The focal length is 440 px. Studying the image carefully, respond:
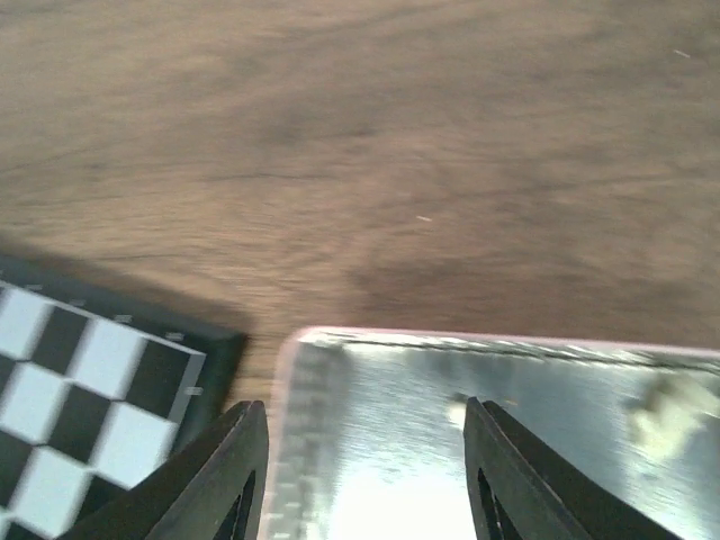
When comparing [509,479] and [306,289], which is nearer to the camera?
[509,479]

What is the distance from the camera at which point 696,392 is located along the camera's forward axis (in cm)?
16.2

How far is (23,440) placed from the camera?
8.25 inches

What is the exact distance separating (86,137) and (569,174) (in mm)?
288

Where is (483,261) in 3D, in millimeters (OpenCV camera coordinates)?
(57, -4, 200)

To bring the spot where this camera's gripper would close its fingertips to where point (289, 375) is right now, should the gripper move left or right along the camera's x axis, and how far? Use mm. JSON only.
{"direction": "left", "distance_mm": 26}

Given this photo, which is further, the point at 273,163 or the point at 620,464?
the point at 273,163

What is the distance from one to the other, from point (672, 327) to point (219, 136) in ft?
0.799

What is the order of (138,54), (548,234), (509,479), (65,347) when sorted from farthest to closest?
(138,54) > (65,347) > (548,234) > (509,479)

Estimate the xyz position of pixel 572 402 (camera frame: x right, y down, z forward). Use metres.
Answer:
(0.085, 0.052, 0.172)

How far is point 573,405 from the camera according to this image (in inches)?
6.76

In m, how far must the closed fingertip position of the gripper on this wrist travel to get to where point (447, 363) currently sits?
0.099

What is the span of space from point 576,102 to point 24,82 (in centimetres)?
36.2

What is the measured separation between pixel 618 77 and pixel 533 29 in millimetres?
50

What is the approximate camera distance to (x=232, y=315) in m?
0.221

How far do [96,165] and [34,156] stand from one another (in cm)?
5.3

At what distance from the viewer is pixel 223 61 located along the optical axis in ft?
0.889

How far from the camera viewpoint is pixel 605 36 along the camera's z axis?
21.6 cm

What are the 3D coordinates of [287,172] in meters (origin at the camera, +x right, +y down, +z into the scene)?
(-0.038, -0.053, 0.237)

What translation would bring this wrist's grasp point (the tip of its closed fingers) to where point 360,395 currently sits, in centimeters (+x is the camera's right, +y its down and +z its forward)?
(0.0, 2.0, 9.7)

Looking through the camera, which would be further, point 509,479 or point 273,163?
point 273,163

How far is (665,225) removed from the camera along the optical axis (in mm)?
185

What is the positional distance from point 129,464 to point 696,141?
0.290 m

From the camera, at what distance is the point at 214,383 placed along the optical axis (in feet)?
0.646

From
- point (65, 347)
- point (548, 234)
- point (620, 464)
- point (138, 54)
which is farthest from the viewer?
point (138, 54)

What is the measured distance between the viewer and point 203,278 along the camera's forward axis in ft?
0.758

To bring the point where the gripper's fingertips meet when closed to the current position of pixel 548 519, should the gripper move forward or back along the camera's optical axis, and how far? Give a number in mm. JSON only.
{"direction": "back", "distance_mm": 38}
